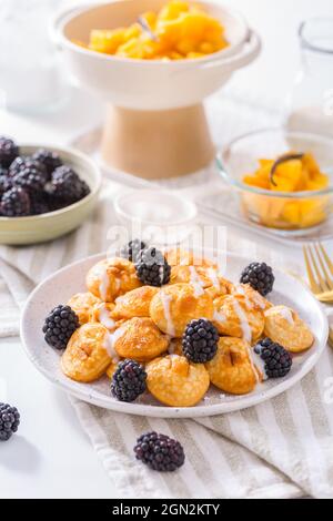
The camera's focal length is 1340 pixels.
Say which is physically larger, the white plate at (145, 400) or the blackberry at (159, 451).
white plate

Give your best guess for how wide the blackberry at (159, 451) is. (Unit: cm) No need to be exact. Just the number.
2

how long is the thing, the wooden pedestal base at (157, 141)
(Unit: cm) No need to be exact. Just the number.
10

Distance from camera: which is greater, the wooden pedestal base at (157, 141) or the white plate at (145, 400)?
wooden pedestal base

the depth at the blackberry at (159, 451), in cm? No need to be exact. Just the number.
83

